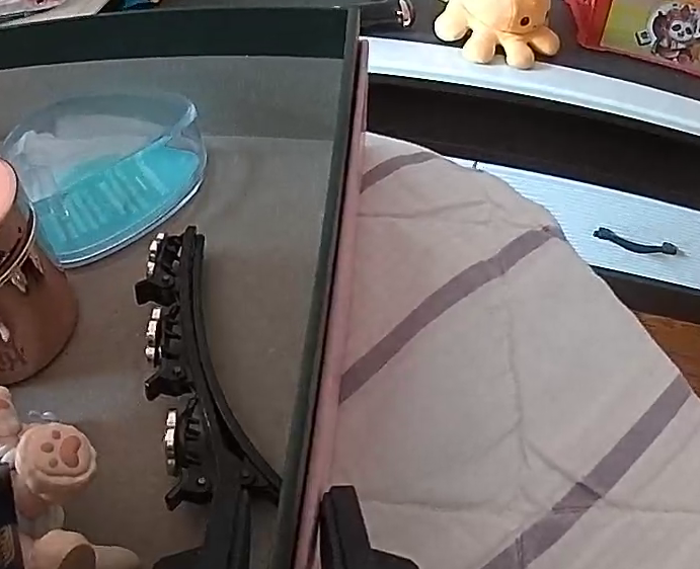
Looking from the camera, how much further away is pixel column 342, row 425 than pixel column 139, row 547? Use inches. Format: JSON -> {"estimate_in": 1.1}
Which object has the greater depth, pixel column 691, row 462 or pixel column 123, row 34? Format: JSON -> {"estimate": "pixel column 123, row 34"}
depth of pixel column 211, row 318
Use inches. Format: JSON -> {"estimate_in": 6.9}
Find the depth of pixel column 76, row 566. Use inches. Format: JSON -> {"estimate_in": 3.9}
what depth is pixel column 246, row 442 at
Use inches. Format: JSON -> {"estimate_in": 5.6}
how far apart pixel column 123, row 34 and pixel column 246, row 442
Use inches. Format: JSON -> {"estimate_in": 6.0}
